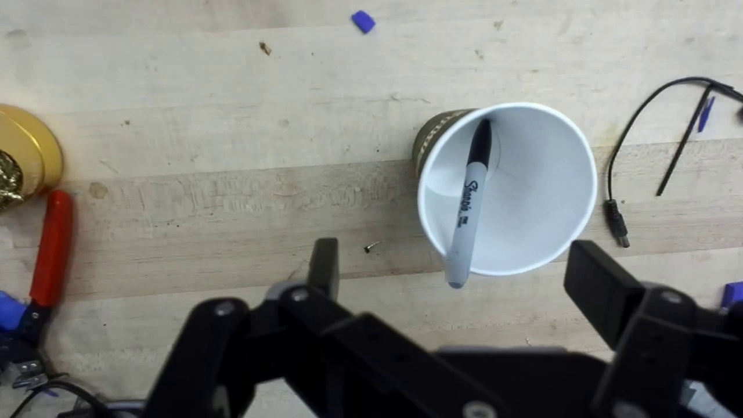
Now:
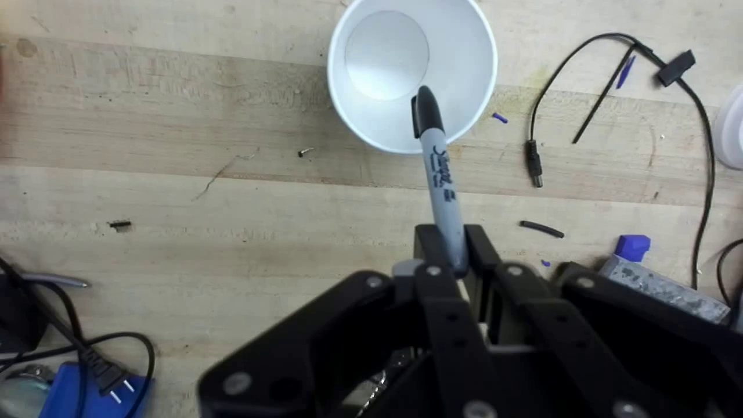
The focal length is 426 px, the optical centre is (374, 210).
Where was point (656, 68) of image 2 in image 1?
[738, 105]
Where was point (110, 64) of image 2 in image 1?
[175, 193]
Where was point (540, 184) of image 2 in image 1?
[626, 244]
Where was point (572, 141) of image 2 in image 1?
[656, 194]
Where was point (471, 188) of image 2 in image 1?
hidden
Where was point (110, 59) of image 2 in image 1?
[175, 188]
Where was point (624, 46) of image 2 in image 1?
[700, 88]
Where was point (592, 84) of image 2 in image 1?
[669, 132]
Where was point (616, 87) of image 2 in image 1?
[697, 131]
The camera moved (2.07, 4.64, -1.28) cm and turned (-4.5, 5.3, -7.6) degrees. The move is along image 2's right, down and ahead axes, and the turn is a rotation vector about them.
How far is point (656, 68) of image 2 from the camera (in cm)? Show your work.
Same point in image 1: (738, 105)
Lens distortion: small
With the camera's turn undone = (738, 105) rotated by (4.5, -5.3, 7.6) degrees = (692, 122)
Shift in y = 122 - 68 = 54 px
Pixels from centre = 122 - 210 = -88 px
Depth = (focal length · move down - pixels from centre · move ahead) / shift = (426 · 4.64 - (-88) · (-1.28)) / 54 = (1976.64 - 112.64) / 54 = 1864 / 54 = 34.5 cm
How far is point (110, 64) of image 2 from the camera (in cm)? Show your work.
Same point in image 1: (175, 193)
Lens distortion: small
With the camera's turn undone = (175, 193) rotated by (4.5, -5.3, 7.6) degrees = (129, 127)
Shift in y = 127 - 64 = 63 px
Pixels from centre = 127 - 210 = -83 px
Depth = (focal length · move down - pixels from centre · move ahead) / shift = (426 · 4.64 - (-83) · (-1.28)) / 63 = (1976.64 - 106.24) / 63 = 1870.4 / 63 = 29.7 cm
